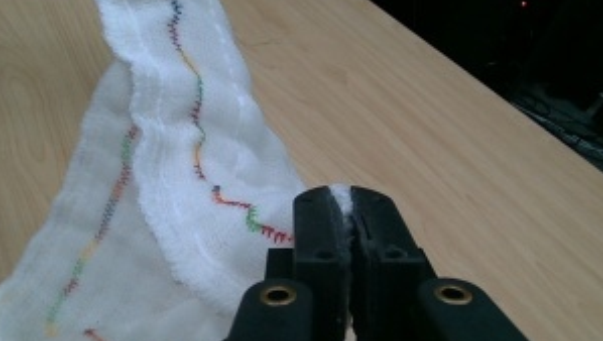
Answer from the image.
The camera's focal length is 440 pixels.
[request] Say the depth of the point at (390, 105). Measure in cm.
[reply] 45.2
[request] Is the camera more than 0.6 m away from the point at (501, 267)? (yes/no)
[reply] no
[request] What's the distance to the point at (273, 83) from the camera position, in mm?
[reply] 435
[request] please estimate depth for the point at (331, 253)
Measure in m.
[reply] 0.079
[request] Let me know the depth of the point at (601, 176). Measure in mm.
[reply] 445
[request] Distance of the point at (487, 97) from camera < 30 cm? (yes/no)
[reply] no
